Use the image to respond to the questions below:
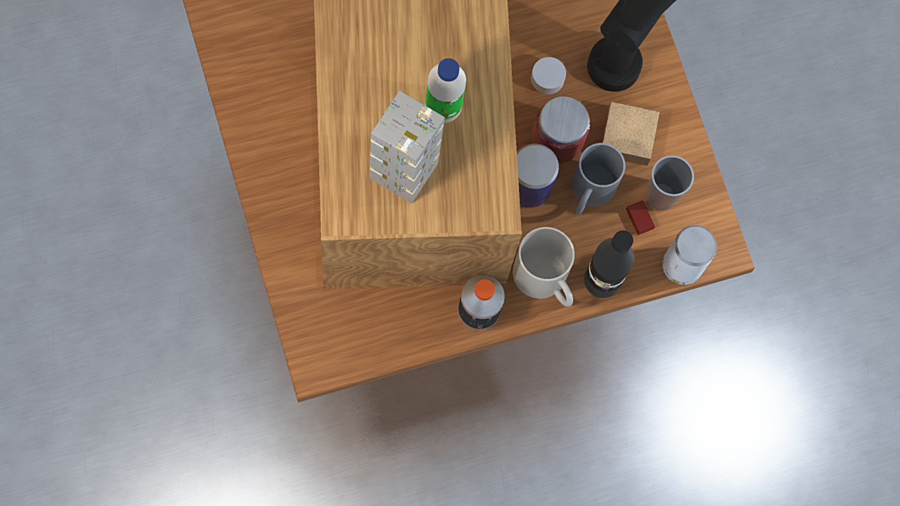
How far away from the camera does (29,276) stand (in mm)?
3561

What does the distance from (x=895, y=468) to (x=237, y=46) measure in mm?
1502

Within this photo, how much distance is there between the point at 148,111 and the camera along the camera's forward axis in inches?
144.20

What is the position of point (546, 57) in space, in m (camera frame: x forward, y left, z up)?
(3.033, -0.158, 0.318)

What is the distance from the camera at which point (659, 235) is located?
2.990m

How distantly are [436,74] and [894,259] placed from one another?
1.410 meters

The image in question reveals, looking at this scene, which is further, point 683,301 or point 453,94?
point 683,301

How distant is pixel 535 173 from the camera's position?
9.485ft

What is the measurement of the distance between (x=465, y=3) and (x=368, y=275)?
443 millimetres

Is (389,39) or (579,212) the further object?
(579,212)

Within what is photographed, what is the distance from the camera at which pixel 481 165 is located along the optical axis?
2.707 metres

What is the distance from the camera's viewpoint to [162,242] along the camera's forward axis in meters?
3.593

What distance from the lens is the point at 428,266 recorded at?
9.277 ft

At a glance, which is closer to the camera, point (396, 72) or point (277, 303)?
point (396, 72)

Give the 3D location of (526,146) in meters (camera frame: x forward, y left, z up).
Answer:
(2.903, -0.120, 0.166)

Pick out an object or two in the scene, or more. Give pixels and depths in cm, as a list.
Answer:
- mug [598,176]: 300.7 cm
- bottle [446,89]: 260.8 cm

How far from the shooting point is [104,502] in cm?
345.3

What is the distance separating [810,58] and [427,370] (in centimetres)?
101.3
